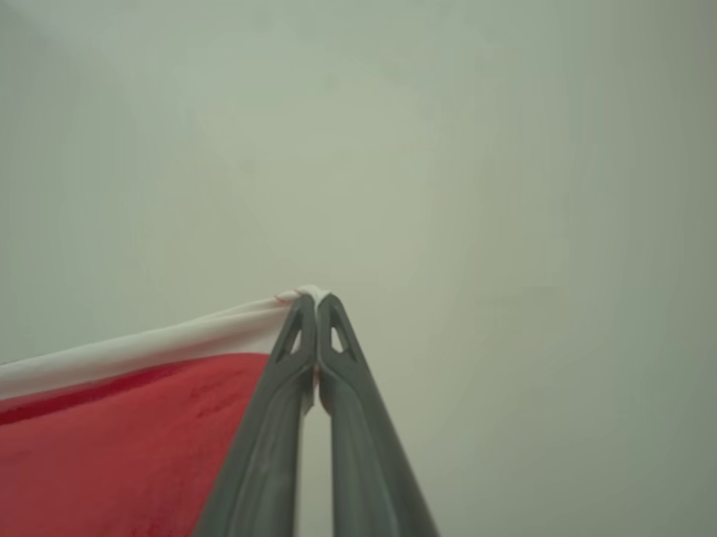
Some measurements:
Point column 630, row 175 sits 45.6cm from the camera.
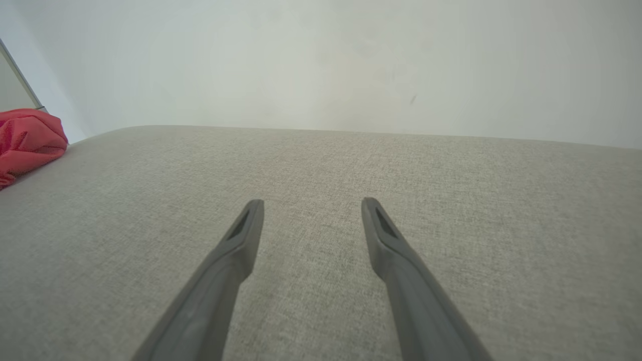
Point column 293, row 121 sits 50.9cm from the camera.
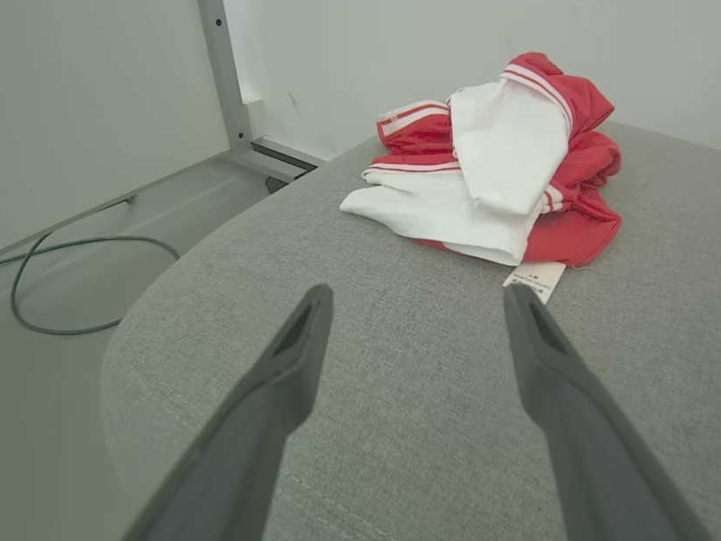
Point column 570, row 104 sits 28.7cm from the camera.
